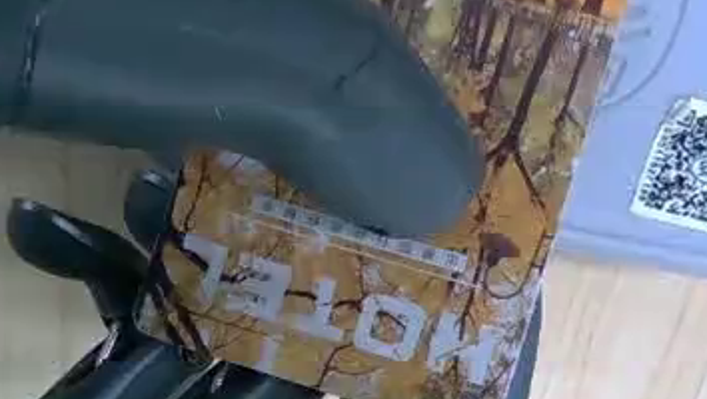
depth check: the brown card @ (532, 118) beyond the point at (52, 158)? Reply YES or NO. NO
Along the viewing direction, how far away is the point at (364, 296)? About 11.8 centimeters.
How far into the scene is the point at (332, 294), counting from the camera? Estimated at 11.9 centimeters.
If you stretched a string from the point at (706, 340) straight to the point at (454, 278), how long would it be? Around 10.5 centimeters, point to point.
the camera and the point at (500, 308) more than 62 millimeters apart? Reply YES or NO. YES
